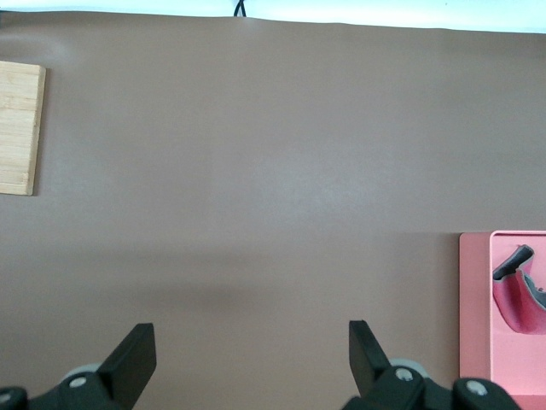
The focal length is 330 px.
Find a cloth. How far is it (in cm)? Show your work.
Pixel: (517, 301)
Edge pixels: (518, 245), (518, 332)
Size in the image = 332 - 245 = 87 px
Real size ~ 16.0 cm
Depth = focal length * real size / size in the image = 330 * 16.0 / 87 = 60.7 cm
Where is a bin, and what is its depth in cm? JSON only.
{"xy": [475, 308], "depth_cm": 56.2}
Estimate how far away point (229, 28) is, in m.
0.63
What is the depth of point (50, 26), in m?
0.62
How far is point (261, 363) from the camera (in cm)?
60.6
